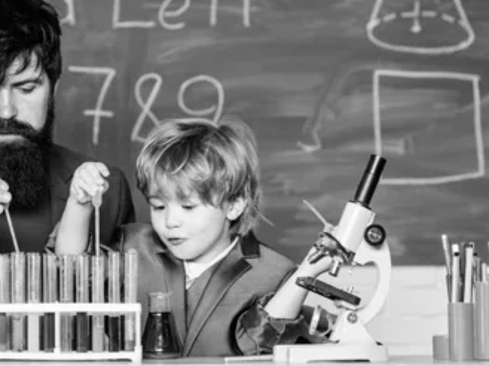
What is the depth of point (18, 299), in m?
2.125
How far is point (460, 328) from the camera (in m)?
2.223
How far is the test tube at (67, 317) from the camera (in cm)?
212.7
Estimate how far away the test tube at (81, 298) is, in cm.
212.5
